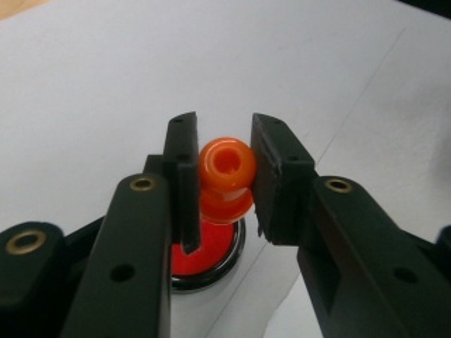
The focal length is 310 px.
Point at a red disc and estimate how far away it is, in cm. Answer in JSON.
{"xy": [190, 264], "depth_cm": 15.1}
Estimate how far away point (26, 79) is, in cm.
23.3
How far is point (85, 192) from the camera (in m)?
0.181
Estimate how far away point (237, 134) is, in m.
0.221
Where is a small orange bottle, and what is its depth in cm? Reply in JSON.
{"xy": [226, 158], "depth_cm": 10.2}
